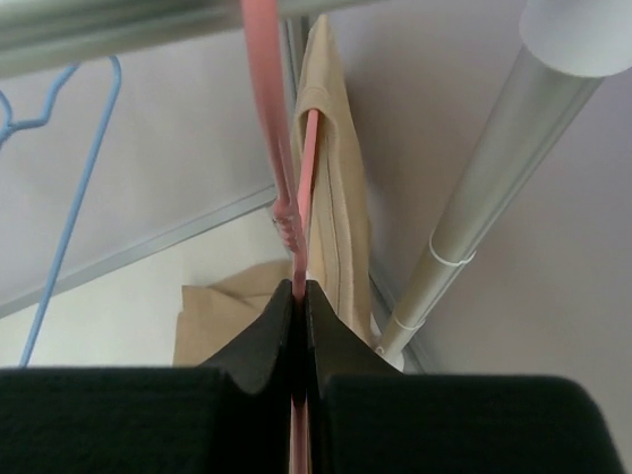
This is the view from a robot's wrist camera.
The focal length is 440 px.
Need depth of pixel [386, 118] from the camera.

From the lens, pixel [386, 118] is about 403 mm away.

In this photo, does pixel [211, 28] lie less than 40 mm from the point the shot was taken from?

no

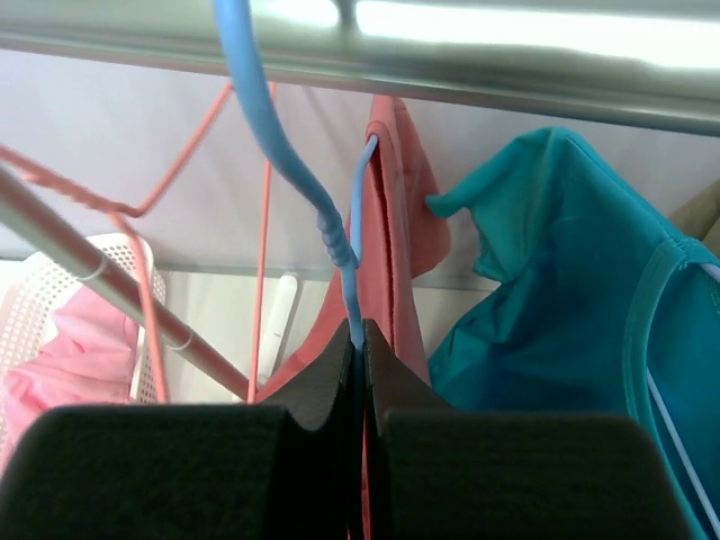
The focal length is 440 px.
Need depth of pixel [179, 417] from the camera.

From the lens, pixel [179, 417] is about 34 mm away.

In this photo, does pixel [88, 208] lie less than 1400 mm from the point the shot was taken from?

yes

